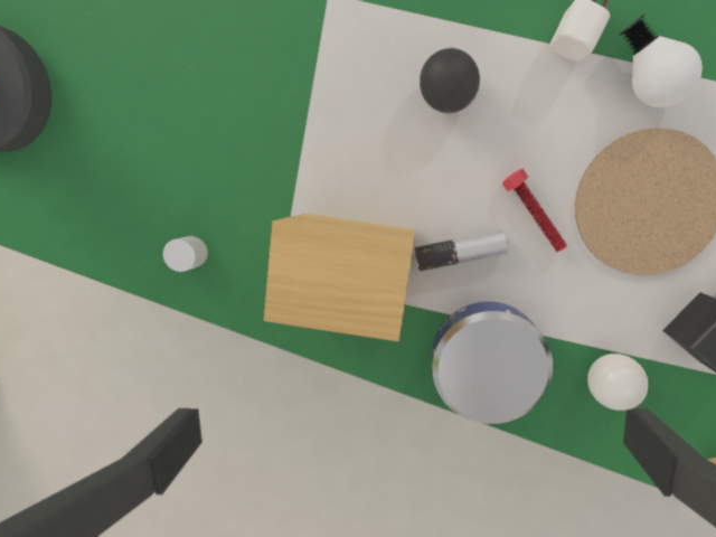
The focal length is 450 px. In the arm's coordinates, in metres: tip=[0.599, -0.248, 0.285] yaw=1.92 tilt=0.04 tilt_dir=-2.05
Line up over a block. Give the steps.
Block: at (338, 275)
Going straight down, the gripper lands at: (420, 269)
Gap right in the picture ≈ -0.048 m
Gap up in the picture ≈ 0.007 m
Picture right, in the arm's axes = (cos(yaw), sin(yaw)) = (cos(1.92), sin(1.92)) = (-0.342, 0.940)
Picture up, in the arm's axes = (-sin(yaw), cos(yaw)) = (-0.940, -0.342)
Move = gap right · picture right + gap up · picture up = -0.048 · (-0.342, 0.940) + 0.007 · (-0.940, -0.342) = (0.010, -0.048) m
New position = tip + move = (0.599, -0.248) + (0.010, -0.048) = (0.609, -0.296) m
Length of the move = √(0.010² + (-0.048)²) = 0.049 m
Lined up already (within 0.02 m)? 0.049 ≥ 0.02, so no
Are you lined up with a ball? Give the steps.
Ball: at (449, 81)
Going straight down, the gripper lands at: (420, 269)
Gap right in the picture ≈ 0.018 m
Gap up in the picture ≈ 0.122 m
Picture right, in the arm's axes = (cos(yaw), sin(yaw)) = (cos(1.92), sin(1.92)) = (-0.342, 0.940)
Picture up, in the arm's axes = (-sin(yaw), cos(yaw)) = (-0.940, -0.342)
Move = gap right · picture right + gap up · picture up = 0.018 · (-0.342, 0.940) + 0.122 · (-0.940, -0.342) = (-0.121, -0.025) m
New position = tip + move = (0.599, -0.248) + (-0.121, -0.025) = (0.478, -0.273) m
Length of the move = √((-0.121)² + (-0.025)²) = 0.124 m
Lined up (within 0.02 m)? 0.124 ≥ 0.02, so no
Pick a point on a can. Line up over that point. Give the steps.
Can: at (490, 363)
Going straight down, the gripper lands at: (420, 269)
Gap right in the picture ≈ 0.050 m
Gap up in the picture ≈ -0.063 m
Picture right, in the arm's axes = (cos(yaw), sin(yaw)) = (cos(1.92), sin(1.92)) = (-0.342, 0.940)
Picture up, in the arm's axes = (-sin(yaw), cos(yaw)) = (-0.940, -0.342)
Move = gap right · picture right + gap up · picture up = 0.050 · (-0.342, 0.940) + (-0.063) · (-0.940, -0.342) = (0.042, 0.069) m
New position = tip + move = (0.599, -0.248) + (0.042, 0.069) = (0.641, -0.179) m
Length of the move = √(0.042² + 0.069²) = 0.081 m
Lined up already (within 0.02 m)? 0.081 ≥ 0.02, so no
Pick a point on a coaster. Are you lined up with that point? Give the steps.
Coaster: at (650, 201)
Going straight down, the gripper lands at: (420, 269)
Gap right in the picture ≈ 0.164 m
Gap up in the picture ≈ 0.047 m
Picture right, in the arm's axes = (cos(yaw), sin(yaw)) = (cos(1.92), sin(1.92)) = (-0.342, 0.940)
Picture up, in the arm's axes = (-sin(yaw), cos(yaw)) = (-0.940, -0.342)
Move = gap right · picture right + gap up · picture up = 0.164 · (-0.342, 0.940) + 0.047 · (-0.940, -0.342) = (-0.100, 0.138) m
New position = tip + move = (0.599, -0.248) + (-0.100, 0.138) = (0.499, -0.110) m
Length of the move = √((-0.100)² + 0.138²) = 0.170 m
Lined up (within 0.02 m)? 0.170 ≥ 0.02, so no
